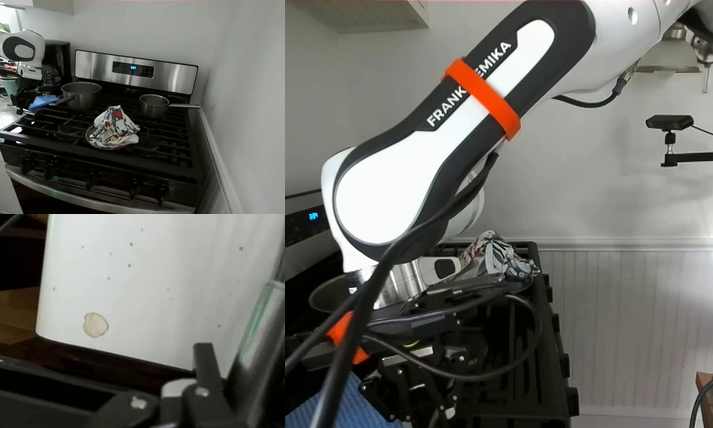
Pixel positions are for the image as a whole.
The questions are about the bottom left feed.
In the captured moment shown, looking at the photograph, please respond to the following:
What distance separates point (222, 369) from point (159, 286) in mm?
48

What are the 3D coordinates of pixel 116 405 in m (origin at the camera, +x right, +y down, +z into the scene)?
(-0.007, 0.023, 0.119)

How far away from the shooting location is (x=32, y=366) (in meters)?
0.235

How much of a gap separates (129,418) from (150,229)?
0.360 feet

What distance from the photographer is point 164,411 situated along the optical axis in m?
0.124

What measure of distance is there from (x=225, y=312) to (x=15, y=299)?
113.1 centimetres

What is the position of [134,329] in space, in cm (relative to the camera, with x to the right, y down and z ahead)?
(-0.4, 0.4, 20.8)

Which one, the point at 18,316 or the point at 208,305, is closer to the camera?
the point at 208,305

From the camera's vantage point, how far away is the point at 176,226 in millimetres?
195

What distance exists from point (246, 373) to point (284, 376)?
0.013 meters

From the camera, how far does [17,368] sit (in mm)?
234

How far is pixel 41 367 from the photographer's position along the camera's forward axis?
0.233 meters

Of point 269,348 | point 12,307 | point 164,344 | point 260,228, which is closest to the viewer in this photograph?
point 269,348

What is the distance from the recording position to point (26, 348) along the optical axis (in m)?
0.259

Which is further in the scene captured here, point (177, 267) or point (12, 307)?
point (12, 307)

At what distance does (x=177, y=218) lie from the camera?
194mm

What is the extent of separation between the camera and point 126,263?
205 mm
